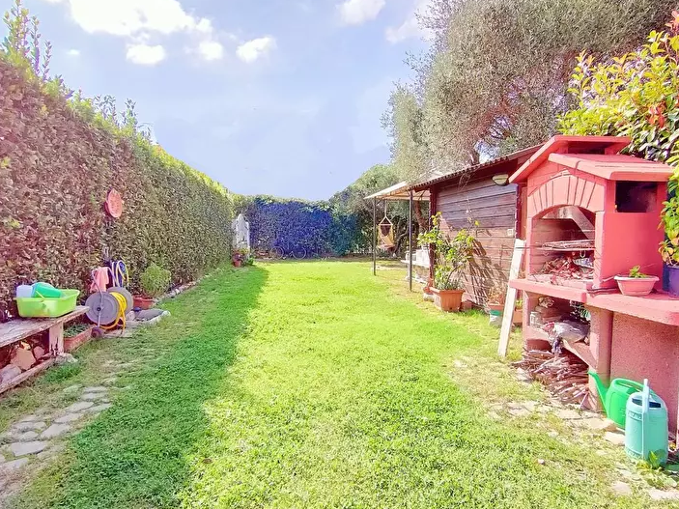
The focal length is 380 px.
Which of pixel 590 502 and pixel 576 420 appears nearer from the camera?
pixel 590 502

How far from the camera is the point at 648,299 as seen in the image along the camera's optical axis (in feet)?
7.75

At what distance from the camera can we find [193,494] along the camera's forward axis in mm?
1836

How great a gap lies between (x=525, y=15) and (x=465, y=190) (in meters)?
3.66

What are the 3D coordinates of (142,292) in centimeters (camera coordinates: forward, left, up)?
(622, 321, -63)

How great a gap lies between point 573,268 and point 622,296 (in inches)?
41.3

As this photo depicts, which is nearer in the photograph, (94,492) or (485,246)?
(94,492)

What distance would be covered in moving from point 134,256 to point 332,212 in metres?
13.3

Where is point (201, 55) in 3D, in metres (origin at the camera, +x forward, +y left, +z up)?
(21.95, 7.74, 11.14)

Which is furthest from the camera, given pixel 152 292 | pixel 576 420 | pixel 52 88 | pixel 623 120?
pixel 152 292

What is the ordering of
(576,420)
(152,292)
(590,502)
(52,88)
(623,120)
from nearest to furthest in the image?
(590,502) → (576,420) → (623,120) → (52,88) → (152,292)

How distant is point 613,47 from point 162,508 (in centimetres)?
926

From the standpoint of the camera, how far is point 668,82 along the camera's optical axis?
285cm

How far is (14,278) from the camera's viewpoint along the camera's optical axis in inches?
139

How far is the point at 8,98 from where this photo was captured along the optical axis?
341 cm

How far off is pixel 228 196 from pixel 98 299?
35.0 feet

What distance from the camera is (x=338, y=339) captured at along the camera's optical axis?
4.51m

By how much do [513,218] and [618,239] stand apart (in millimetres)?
3141

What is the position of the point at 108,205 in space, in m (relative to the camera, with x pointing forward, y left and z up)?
(5.28, 3.15, 0.66)

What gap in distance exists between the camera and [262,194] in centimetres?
1856

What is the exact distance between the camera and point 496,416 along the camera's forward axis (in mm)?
2676

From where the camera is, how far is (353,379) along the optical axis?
3.29m

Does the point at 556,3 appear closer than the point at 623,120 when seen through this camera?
No
